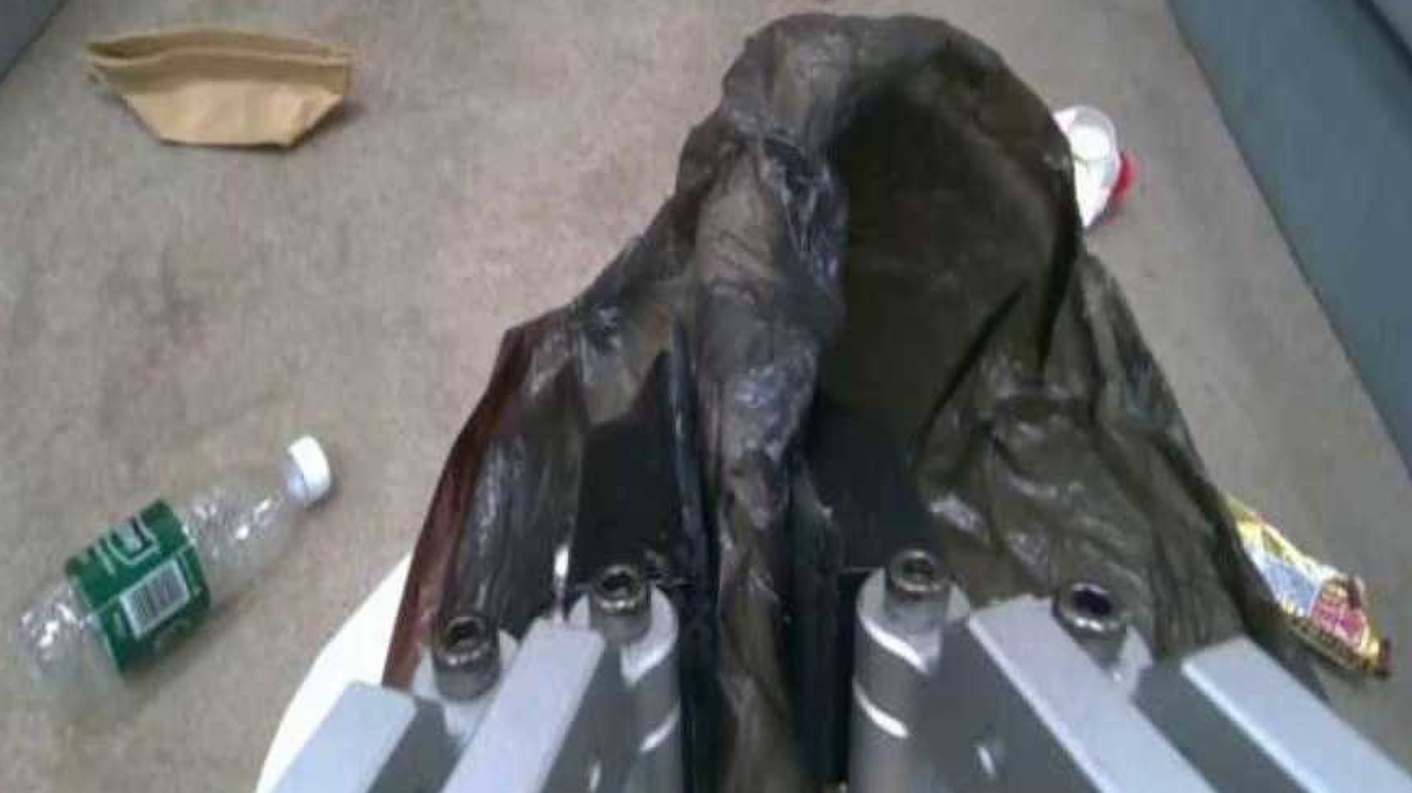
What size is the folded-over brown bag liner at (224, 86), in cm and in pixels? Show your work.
Physical size ≈ 20.4 cm
Edge pixels: (106, 84), (346, 89)
Size in the image = √((346 - 106)² + (89 - 84)²) = 240 px
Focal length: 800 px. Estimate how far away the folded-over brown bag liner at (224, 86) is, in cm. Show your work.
Depth = focal length · physical size / size in the image = 800 · 20.4 / 240 = 68.0 cm
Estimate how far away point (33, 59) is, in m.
0.720
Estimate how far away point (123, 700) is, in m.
0.479
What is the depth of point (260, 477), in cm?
53.2
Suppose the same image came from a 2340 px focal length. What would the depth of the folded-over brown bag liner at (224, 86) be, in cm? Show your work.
Depth = focal length · physical size / size in the image = 2340 · 20.4 / 240 = 198.9 cm
